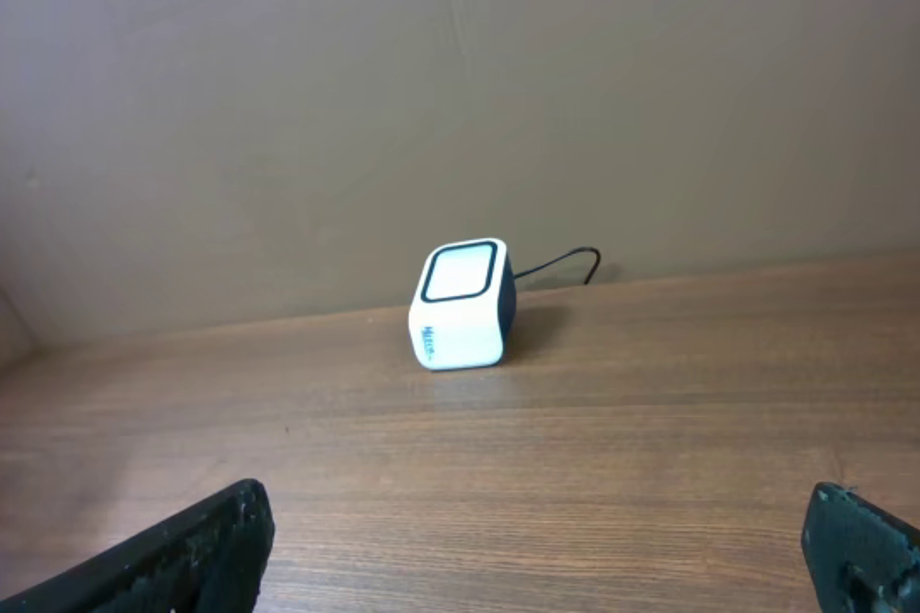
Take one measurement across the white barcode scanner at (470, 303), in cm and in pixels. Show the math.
True size ≈ 9.9 cm
Edges: (413, 303), (515, 303)
Apparent size = 515 − 413 = 102 px
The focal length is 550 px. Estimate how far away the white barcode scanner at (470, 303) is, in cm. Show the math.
Depth = focal length × true size / apparent size = 550 × 9.9 / 102 = 53.4 cm
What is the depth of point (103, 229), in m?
0.776
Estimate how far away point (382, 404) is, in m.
0.506
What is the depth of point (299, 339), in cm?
69.2
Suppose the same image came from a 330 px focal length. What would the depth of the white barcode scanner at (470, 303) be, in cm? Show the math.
Depth = focal length × true size / apparent size = 330 × 9.9 / 102 = 32.0 cm
